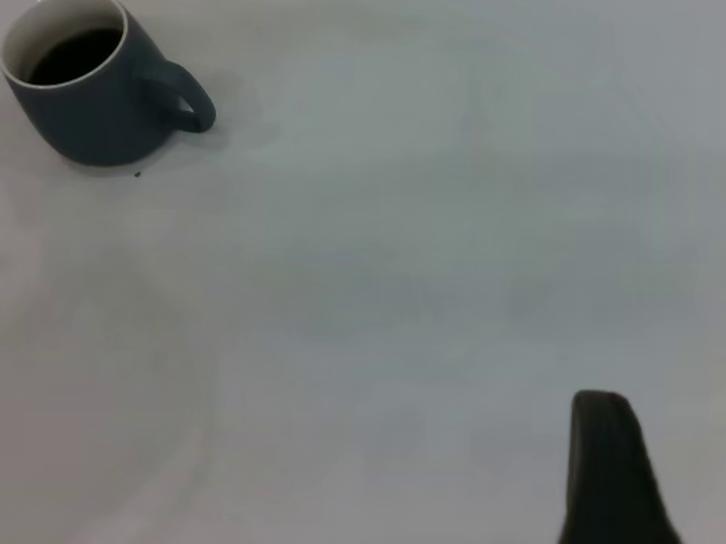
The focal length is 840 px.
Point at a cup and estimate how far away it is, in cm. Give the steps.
Location: (121, 118)
Edges: (46, 140), (149, 38)
Span in the image = sqrt((149 - 46)**2 + (140 - 38)**2) = 145 px
Real span ~ 9.1 cm
Depth = focal length * real span / span in the image = 840 * 9.1 / 145 = 52.7 cm
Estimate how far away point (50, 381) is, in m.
0.491
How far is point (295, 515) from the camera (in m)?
0.449
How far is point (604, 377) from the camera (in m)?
0.479
